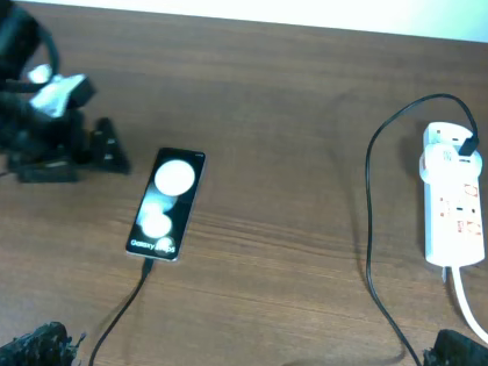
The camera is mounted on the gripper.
Tell me which way, left or right, the TCP should go for the phone.

left

Please estimate how far the phone lies ahead of the gripper tips along its pointing axis. A rough figure will do.

roughly 0.38 m

